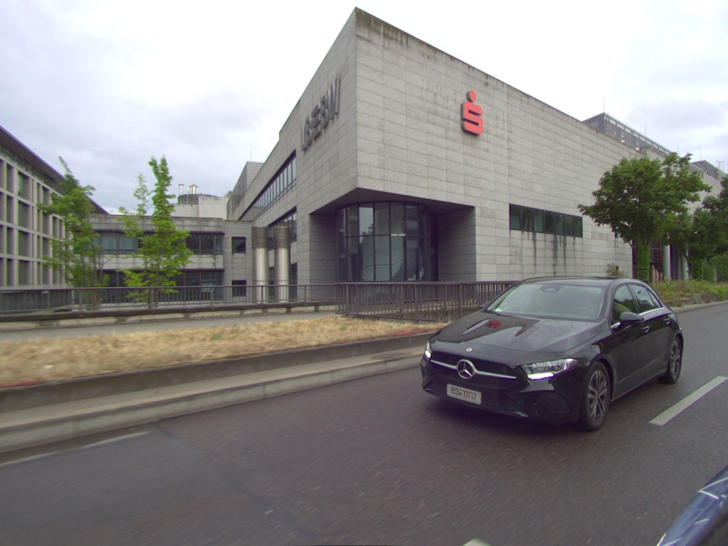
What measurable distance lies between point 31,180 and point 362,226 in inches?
2344

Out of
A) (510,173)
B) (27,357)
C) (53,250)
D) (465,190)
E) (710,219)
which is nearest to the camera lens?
(27,357)

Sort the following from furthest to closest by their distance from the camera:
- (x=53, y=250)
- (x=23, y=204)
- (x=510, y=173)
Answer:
1. (x=23, y=204)
2. (x=510, y=173)
3. (x=53, y=250)

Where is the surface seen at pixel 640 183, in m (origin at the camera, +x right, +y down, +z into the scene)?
(15.74, -4.91, 26.17)

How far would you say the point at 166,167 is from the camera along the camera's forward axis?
19.5m

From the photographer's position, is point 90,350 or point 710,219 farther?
point 710,219

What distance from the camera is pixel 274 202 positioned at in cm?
3718

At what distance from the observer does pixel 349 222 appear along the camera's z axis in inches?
946

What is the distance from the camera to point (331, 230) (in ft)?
91.1

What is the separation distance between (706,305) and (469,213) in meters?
11.3

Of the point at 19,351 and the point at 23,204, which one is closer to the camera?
the point at 19,351

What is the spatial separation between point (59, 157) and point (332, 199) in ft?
39.0

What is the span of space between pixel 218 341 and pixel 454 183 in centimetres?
1835

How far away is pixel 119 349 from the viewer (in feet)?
22.2

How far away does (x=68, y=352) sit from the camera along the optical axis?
6.42 metres

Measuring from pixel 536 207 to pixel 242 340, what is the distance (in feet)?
85.8

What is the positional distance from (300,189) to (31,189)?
176ft

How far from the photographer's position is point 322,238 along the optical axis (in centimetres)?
2735

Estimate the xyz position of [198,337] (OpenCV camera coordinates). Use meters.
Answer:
(-3.12, 1.16, 8.42)

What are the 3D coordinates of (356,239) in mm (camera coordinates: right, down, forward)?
(-421, -1810, 25462)

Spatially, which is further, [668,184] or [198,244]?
[198,244]

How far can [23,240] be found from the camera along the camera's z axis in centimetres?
5885

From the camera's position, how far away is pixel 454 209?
1054 inches
